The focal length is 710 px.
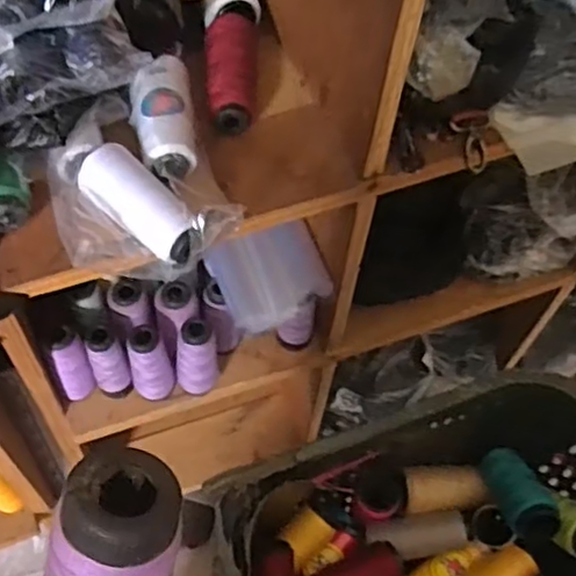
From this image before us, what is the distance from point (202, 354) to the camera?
75.9cm

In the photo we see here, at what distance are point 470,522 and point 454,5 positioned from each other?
0.490 meters

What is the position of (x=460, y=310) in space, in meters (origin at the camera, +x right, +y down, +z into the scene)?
(0.210, 0.031, 0.913)

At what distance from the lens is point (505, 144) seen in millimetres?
662

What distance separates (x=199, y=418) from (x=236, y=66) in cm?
65.1

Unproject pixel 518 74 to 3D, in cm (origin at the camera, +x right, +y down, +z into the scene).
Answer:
(18.9, -17.4, 64.9)

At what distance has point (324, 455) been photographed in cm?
64.7

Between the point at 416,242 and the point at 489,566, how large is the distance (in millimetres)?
362

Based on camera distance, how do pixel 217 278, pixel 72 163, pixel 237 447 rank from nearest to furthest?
pixel 72 163
pixel 217 278
pixel 237 447

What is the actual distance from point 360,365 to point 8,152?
61.1cm

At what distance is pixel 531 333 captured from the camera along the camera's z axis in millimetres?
1083

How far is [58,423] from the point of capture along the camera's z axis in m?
0.789

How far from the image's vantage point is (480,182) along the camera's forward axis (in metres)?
0.861

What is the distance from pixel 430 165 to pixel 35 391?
0.440 meters

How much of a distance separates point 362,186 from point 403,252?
0.233 metres

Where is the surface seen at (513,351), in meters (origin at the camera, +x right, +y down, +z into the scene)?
(0.333, 0.098, 1.102)

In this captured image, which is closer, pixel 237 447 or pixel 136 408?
pixel 136 408

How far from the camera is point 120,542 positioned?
0.173 metres

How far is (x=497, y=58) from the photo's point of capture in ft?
2.079

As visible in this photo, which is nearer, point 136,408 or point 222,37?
point 222,37

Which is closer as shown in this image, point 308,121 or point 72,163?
point 72,163

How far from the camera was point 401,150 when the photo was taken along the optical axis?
2.080 feet

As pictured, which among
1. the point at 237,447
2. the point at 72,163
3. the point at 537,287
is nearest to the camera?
the point at 72,163
